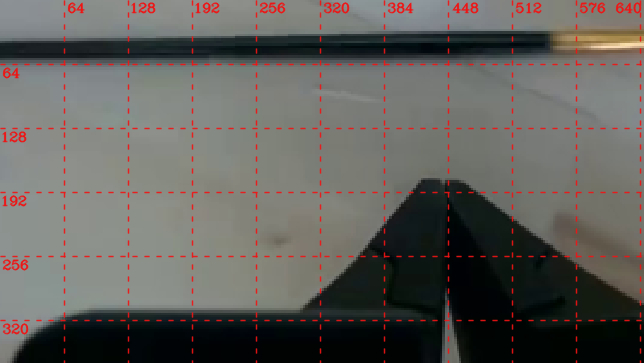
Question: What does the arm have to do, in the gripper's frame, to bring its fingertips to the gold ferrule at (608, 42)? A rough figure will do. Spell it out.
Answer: twenty-nine millimetres to the right; thirty-three millimetres up; one millimetre forward

